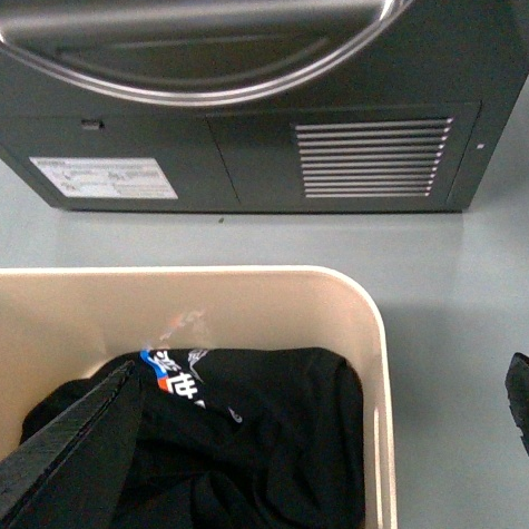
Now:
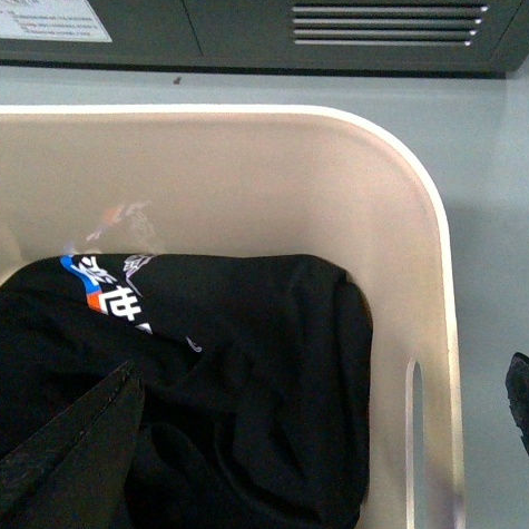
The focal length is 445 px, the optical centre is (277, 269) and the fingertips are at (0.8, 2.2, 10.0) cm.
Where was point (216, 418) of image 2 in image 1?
[254, 471]
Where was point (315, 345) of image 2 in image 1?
[324, 411]
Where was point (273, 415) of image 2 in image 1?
[296, 465]
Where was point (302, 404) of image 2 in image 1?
[316, 455]
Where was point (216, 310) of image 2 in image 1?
[253, 389]
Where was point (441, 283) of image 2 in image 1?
[383, 363]
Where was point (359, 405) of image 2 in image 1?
[356, 453]
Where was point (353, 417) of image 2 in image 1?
[352, 462]
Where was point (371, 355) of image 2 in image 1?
[363, 416]
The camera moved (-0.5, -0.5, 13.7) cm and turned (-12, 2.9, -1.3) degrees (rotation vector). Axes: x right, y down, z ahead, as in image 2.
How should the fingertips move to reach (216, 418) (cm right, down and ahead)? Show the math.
Match in image 1: (254, 471)
Lens distortion: small
Without the rotation = (254, 471) rotated by (12, -2.9, 1.3) degrees = (230, 367)
Disparity in y = 367 - 418 = -51 px
Pixels from centre = 367 - 269 = 98 px
Depth = (focal length * move down - pixels from centre * move ahead) / disparity = (445 * (-0.5) - 98 * 13.7) / (-51) = (-222.5 - 1342.6) / (-51) = -1565.1 / (-51) = 30.7 cm
Right of the camera = (x - centre x) * depth / focal length = (216 - 277) * 30.7 / 445 = -4.2 cm
Down from the camera = (y - centre y) * depth / focal length = (418 - 269) * 30.7 / 445 = 10.3 cm
Offset = (right, down, depth) - fingertips = (-4.2, 10.3, 30.7) - (0.8, 2.2, 10.0) = (-5.0, 8.1, 20.7) cm
Between the fingers? no
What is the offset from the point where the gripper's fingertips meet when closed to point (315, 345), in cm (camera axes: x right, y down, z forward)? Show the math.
Match in image 1: (324, 411)
Lens distortion: small
Without the rotation = (324, 411) rotated by (12, -2.9, 1.3) degrees = (298, 314)
Disparity in y = 314 - 345 = -31 px
Pixels from centre = 314 - 269 = 45 px
Depth = (focal length * move down - pixels from centre * move ahead) / disparity = (445 * (-0.5) - 45 * 13.7) / (-31) = (-222.5 - 616.5) / (-31) = -839 / (-31) = 27.1 cm
Right of the camera = (x - centre x) * depth / focal length = (315 - 277) * 27.1 / 445 = 2.3 cm
Down from the camera = (y - centre y) * depth / focal length = (345 - 269) * 27.1 / 445 = 4.6 cm
Offset = (right, down, depth) - fingertips = (2.3, 4.6, 27.1) - (0.8, 2.2, 10.0) = (1.5, 2.4, 17.1) cm
Between the fingers? no
